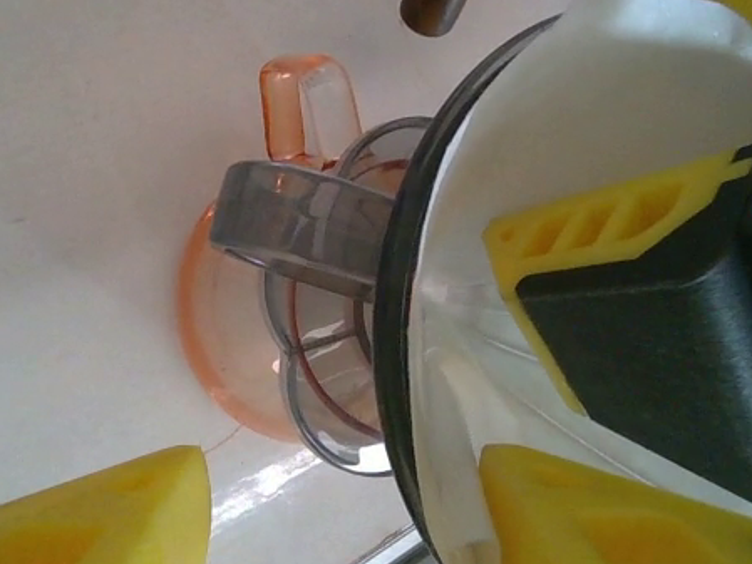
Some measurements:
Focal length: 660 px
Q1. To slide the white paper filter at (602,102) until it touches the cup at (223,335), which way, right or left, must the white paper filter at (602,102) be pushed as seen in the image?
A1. left

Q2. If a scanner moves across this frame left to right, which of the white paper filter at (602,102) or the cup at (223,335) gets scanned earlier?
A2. the cup

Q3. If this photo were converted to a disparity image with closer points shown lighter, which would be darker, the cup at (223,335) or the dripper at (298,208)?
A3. the cup

